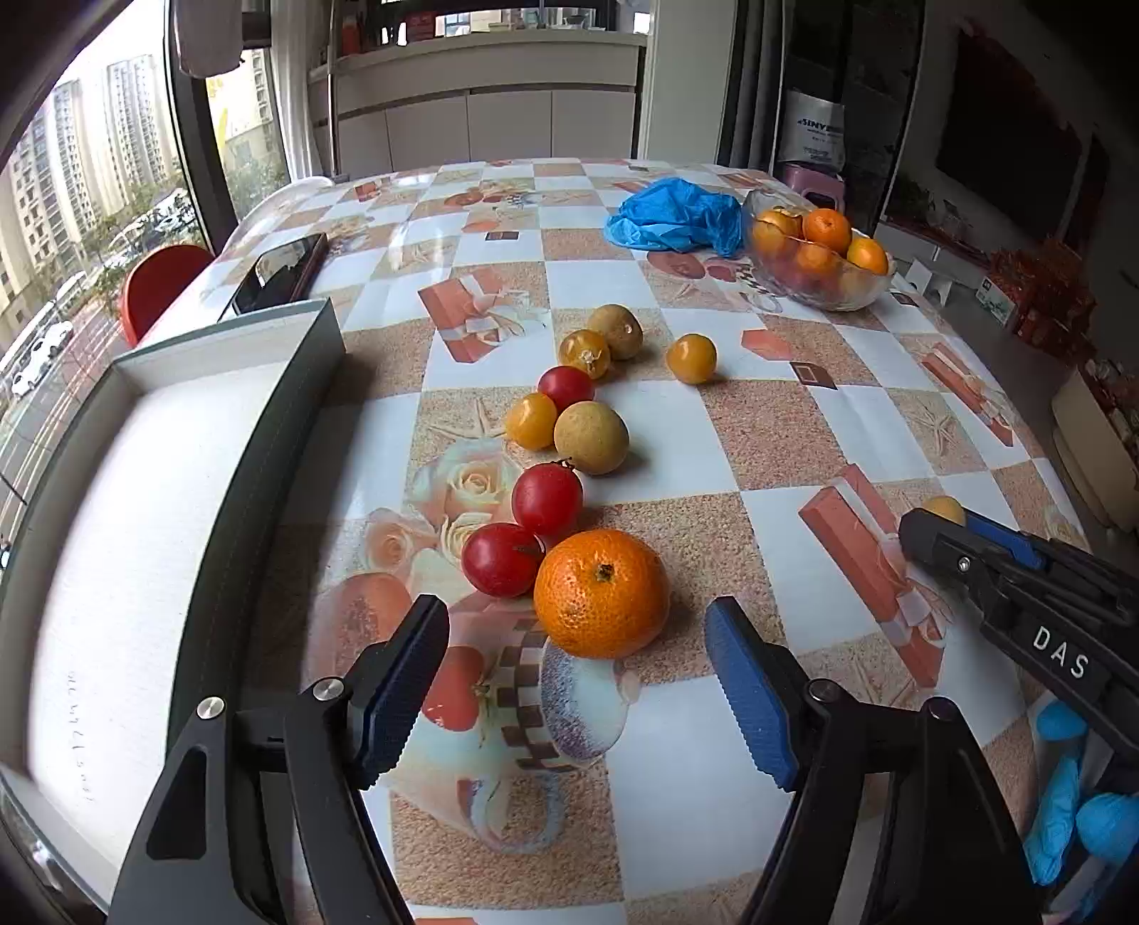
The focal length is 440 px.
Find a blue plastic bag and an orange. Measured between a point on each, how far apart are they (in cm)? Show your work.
Blue plastic bag: at (670, 213), depth: about 28.2 cm
Orange: at (603, 585), depth: about 10.9 cm
Gap across the image: about 24.1 cm
Depth gap = 28.2 - 10.9 = 17.3 cm
Total distance = sqrt(gap across the image^2 + depth gap^2) = sqrt(24.1^2 + 17.3^2) = 29.7 cm
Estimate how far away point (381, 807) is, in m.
0.09
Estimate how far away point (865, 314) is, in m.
0.27
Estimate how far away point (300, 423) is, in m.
0.16
